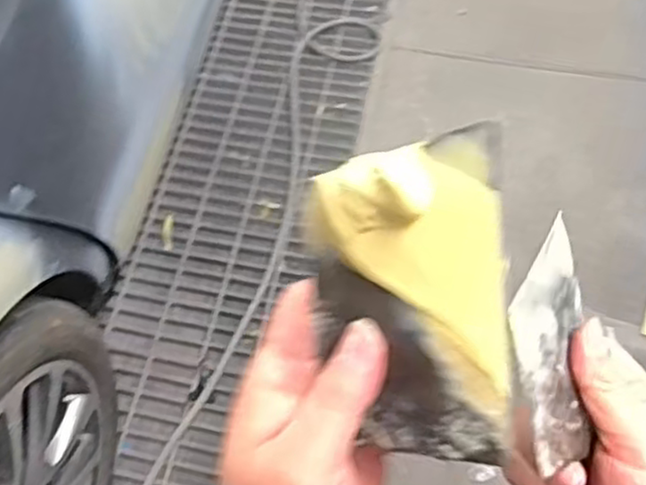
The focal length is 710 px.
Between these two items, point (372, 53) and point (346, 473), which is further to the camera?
point (372, 53)

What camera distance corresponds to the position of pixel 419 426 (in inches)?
10.65

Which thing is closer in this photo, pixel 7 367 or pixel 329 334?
pixel 329 334

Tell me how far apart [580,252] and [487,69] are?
20.55 inches

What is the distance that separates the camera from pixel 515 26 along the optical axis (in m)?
1.84

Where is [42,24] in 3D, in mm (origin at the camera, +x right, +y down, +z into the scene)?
(-338, -263, 827)

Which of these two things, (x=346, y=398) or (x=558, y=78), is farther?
(x=558, y=78)

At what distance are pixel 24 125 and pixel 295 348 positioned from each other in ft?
2.16

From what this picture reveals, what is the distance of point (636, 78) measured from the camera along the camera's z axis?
5.549 feet

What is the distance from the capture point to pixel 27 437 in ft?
3.36

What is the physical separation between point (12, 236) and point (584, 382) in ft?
2.36

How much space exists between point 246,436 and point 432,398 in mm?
71

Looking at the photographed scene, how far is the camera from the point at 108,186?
107.0cm

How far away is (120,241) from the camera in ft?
3.87

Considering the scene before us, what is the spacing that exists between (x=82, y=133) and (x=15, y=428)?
41.0cm

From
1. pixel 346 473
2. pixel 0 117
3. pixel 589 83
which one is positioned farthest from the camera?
pixel 589 83

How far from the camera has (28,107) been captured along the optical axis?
2.672 ft

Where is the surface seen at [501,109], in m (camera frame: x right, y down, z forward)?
(0.428, -0.321, 1.710)

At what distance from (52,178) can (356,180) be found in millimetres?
727

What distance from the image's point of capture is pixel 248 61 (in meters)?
1.84

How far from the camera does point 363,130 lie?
1782mm

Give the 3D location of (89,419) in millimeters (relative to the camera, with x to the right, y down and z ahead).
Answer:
(-399, 302, 1211)

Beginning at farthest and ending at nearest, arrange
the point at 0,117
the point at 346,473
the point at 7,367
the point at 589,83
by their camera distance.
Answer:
the point at 589,83
the point at 7,367
the point at 0,117
the point at 346,473
